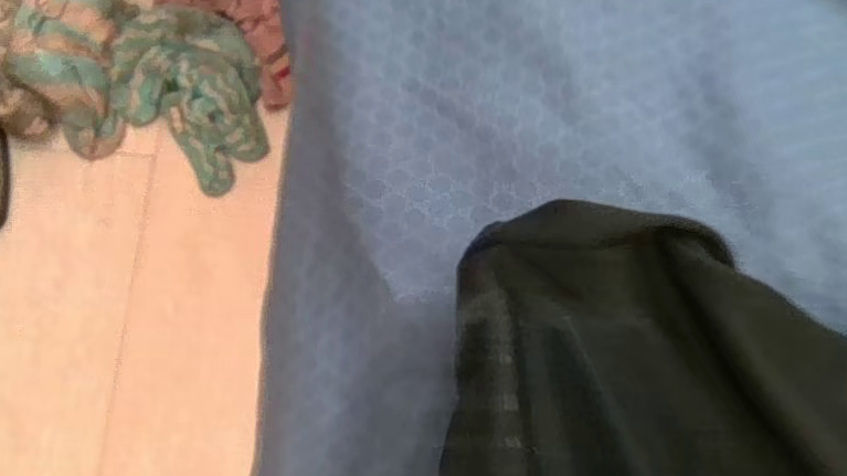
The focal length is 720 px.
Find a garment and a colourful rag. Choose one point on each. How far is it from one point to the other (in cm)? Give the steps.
Garment: pixel (39, 55), depth ≈ 84.0 cm
Colourful rag: pixel (187, 66), depth ≈ 92.0 cm
Offset across the image ≈ 14.6 cm
Depth offset = 92.0 - 84.0 = 8.0 cm
Straight-line distance = √(offset across the image² + depth offset²) = √(14.6² + 8.0²) = 16.6 cm
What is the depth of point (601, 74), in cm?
22.7
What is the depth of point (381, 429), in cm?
20.9
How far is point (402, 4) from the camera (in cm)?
23.8
